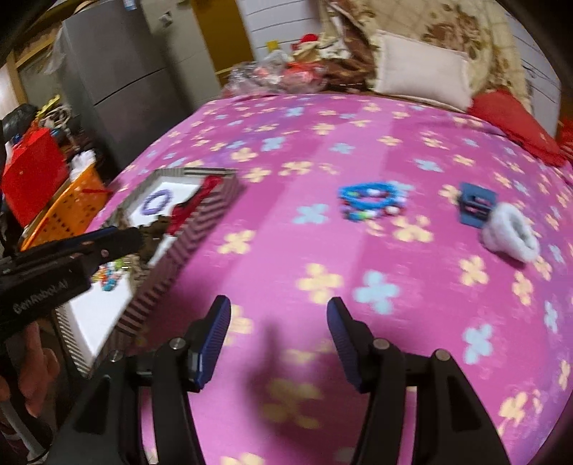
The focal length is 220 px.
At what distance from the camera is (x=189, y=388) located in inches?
2.46

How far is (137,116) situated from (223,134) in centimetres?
93.6

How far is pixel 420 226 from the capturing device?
0.202m

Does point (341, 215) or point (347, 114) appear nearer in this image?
point (341, 215)

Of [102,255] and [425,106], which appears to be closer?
[102,255]

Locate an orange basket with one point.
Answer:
(68,211)

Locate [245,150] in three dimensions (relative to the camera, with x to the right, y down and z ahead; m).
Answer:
(-0.056, -0.174, 0.376)

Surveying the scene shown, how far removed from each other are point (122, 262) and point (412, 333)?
14.00 inches

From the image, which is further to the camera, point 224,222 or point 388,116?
point 388,116

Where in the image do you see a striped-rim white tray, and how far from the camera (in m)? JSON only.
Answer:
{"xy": [201, 229], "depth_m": 0.253}

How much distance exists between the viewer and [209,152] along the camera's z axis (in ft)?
1.451

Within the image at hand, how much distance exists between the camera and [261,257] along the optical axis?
0.226m

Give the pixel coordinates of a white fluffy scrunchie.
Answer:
[512,236]

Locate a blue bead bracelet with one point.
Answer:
(369,199)

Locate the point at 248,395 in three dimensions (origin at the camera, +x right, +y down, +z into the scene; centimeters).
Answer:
(-2.2, 12.0, 14.3)

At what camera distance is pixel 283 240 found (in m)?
0.234

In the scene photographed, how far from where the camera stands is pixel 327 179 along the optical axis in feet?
0.930

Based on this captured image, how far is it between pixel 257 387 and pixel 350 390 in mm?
72

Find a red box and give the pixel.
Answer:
(32,175)

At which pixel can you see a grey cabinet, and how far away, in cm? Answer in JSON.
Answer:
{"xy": [118, 89], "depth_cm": 73.9}

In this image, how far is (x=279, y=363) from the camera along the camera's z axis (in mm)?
156

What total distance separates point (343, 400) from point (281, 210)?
213 millimetres

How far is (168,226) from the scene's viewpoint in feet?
0.924
